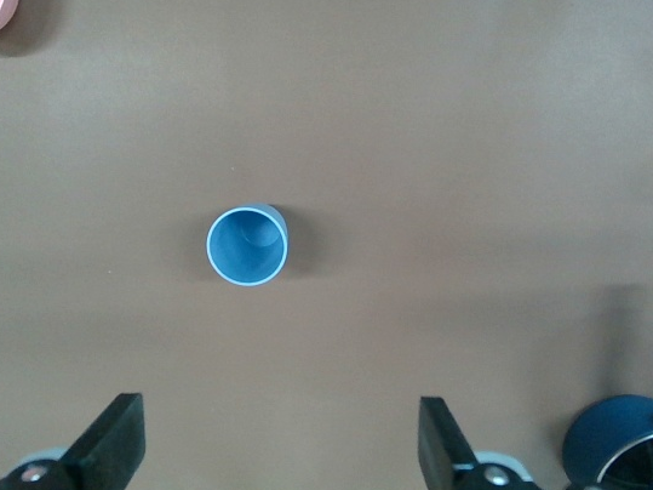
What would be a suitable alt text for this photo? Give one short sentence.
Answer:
A robot gripper's view down onto a light blue cup on a plain surface, with a darker blue cup-like object at the lower right.
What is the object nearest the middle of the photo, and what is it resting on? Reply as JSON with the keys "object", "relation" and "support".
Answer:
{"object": "light blue cup", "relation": "on", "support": "plain greyish-beige surface"}
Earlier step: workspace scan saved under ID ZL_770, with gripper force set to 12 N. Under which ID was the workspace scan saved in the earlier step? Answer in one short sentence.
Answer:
The workspace scan was saved under ID ZL_770.
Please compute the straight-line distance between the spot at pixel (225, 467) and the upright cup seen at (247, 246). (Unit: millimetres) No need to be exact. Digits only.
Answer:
321
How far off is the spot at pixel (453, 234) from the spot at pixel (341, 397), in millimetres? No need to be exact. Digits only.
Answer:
253
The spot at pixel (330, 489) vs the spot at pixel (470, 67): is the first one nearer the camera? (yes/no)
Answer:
no
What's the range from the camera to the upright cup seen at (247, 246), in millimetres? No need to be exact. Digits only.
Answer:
538
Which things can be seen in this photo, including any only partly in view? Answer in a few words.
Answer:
Light blue cup, dark blue cup-like object, pink object's edge, two gripper fingers
